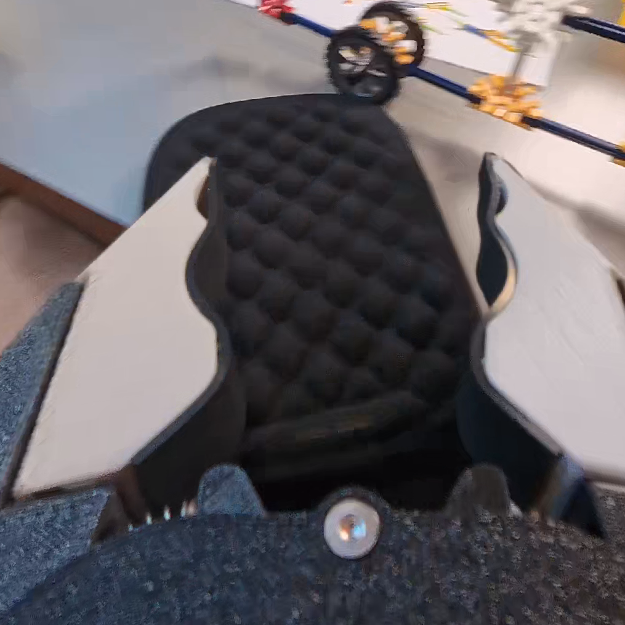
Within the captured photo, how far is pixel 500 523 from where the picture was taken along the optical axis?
0.056m

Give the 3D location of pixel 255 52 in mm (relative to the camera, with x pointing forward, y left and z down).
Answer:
(284, 35, -163)

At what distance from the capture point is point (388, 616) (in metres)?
0.052

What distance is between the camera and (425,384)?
17.0cm

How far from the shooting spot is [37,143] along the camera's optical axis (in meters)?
0.250

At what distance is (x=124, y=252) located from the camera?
0.326 feet

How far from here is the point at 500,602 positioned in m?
0.052

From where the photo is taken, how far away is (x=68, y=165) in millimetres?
242

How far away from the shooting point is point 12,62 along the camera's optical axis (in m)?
0.280

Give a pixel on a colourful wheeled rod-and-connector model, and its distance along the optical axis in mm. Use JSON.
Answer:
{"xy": [522, 26], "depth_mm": 187}
